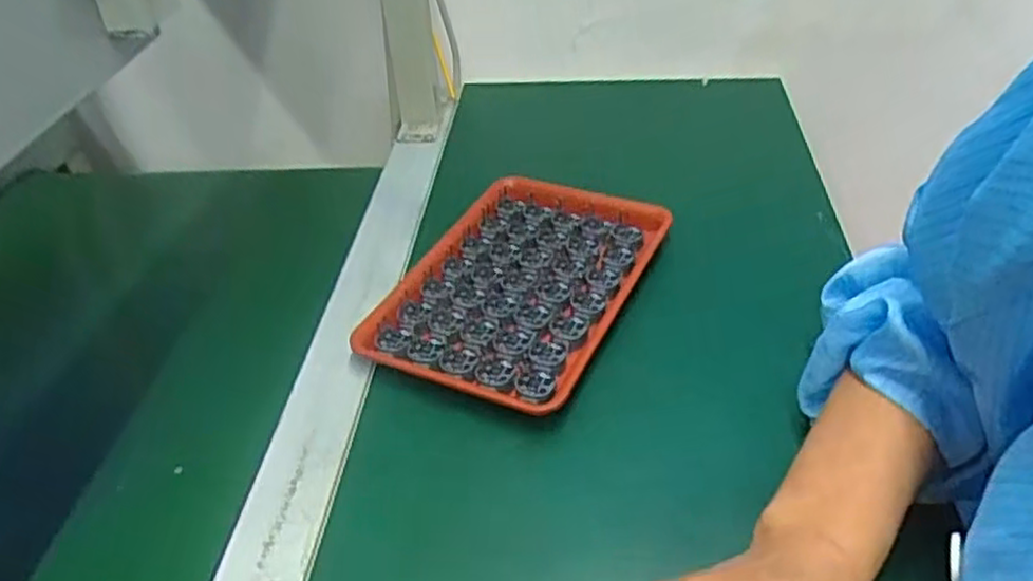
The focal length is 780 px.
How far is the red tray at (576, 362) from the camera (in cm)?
57.2
